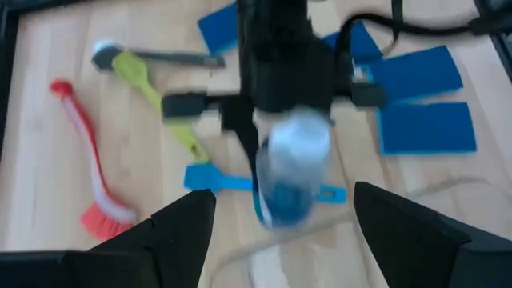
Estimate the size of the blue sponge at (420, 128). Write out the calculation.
Physical size ~ 10.5 cm
Endpoints: (378, 129), (472, 127)
Apparent size = sqrt((472 - 378)**2 + (129 - 127)**2) = 94 px
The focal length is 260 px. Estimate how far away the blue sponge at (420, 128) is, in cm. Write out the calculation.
Distance from the camera = focal length * physical size / apparent size = 260 * 10.5 / 94 = 29.0 cm
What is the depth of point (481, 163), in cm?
30.0
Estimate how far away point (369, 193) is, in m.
0.094
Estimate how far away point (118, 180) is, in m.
0.355
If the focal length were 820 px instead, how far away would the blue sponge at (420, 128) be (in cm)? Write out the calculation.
Distance from the camera = focal length * physical size / apparent size = 820 * 10.5 / 94 = 91.6 cm
